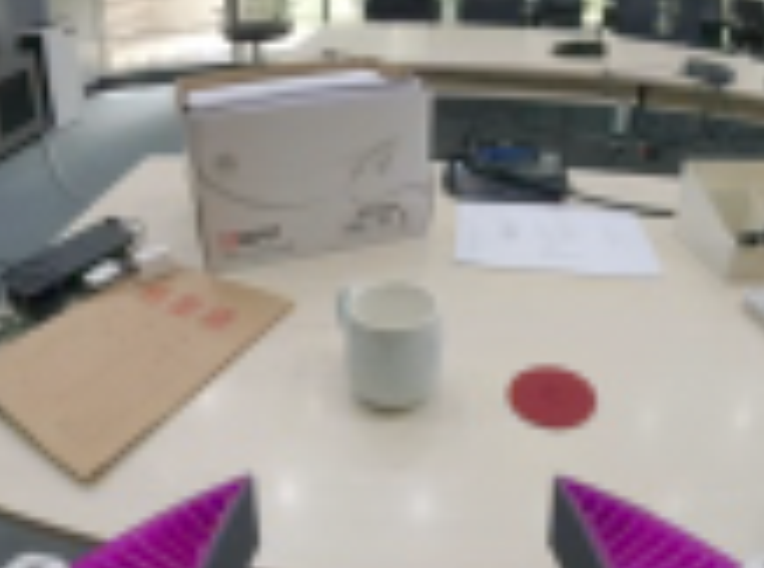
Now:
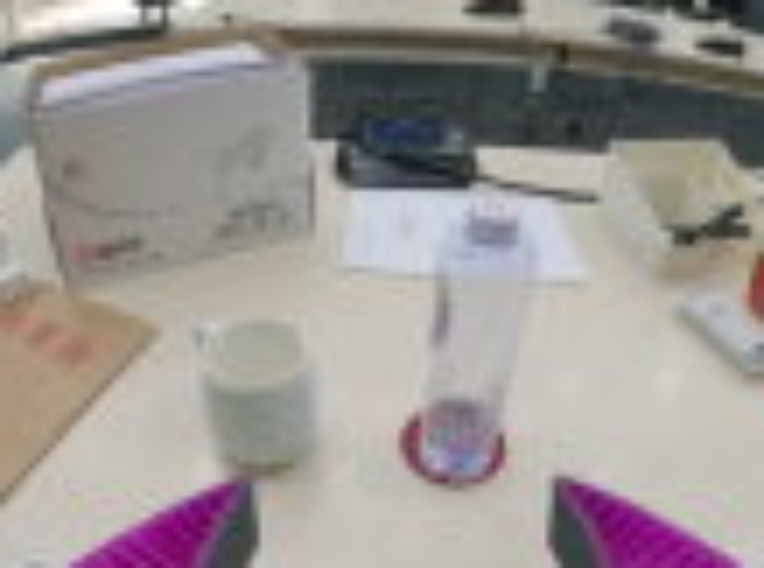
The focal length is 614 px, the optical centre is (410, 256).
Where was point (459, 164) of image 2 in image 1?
[552, 182]
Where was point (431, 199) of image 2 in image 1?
[528, 211]
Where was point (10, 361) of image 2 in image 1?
[155, 325]
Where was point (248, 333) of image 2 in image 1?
[384, 294]
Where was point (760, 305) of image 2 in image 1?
out of view
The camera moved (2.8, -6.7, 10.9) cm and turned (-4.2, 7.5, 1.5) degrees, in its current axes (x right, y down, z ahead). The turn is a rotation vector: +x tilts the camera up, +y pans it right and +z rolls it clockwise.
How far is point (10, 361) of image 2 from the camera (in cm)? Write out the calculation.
Match in image 1: (155, 325)
Lens distortion: too large to triangulate
Depth ≈ 52.8 cm
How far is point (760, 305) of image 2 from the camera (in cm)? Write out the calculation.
Match in image 1: out of view, so can't triangulate
Depth ≈ 68.2 cm
